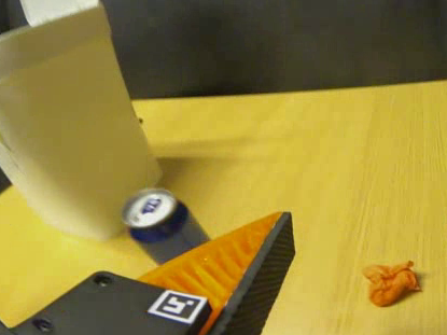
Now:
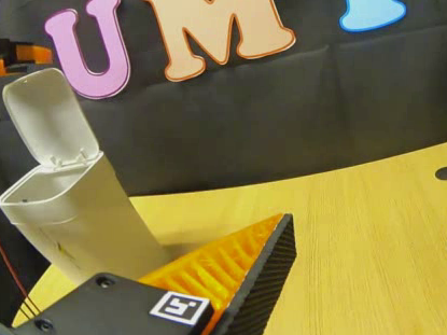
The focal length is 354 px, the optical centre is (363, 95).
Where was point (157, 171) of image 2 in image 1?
[191, 68]
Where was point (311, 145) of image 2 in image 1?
[389, 48]
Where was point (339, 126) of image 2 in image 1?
[429, 27]
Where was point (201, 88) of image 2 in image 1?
out of view
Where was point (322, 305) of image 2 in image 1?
[365, 264]
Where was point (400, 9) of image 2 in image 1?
out of view
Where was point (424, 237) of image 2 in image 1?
out of view
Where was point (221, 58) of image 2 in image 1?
out of view
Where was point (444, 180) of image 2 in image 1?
out of view
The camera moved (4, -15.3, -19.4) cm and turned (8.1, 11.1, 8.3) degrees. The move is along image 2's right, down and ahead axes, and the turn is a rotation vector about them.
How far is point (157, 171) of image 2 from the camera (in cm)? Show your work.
Match in image 1: (191, 68)
Lens distortion: too large to triangulate
Estimated depth ≈ 88.8 cm
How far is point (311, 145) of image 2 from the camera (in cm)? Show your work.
Match in image 1: (389, 48)
Lens distortion: too large to triangulate
Estimated depth ≈ 91.2 cm
